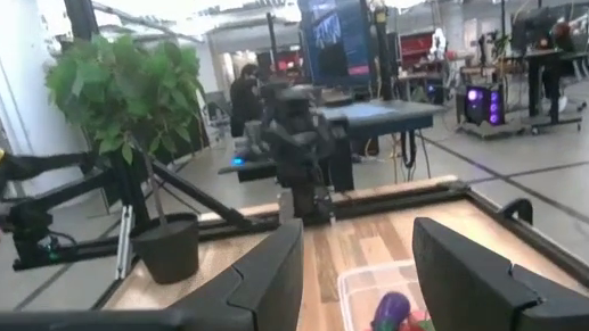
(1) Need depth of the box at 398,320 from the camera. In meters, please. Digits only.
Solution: 0.410
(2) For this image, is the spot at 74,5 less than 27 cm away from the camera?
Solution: No
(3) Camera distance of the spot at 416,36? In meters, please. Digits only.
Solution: 5.001
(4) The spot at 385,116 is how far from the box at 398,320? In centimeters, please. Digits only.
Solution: 90.6
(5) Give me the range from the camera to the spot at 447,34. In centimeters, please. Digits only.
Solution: 491.8
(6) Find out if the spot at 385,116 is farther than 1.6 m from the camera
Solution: No
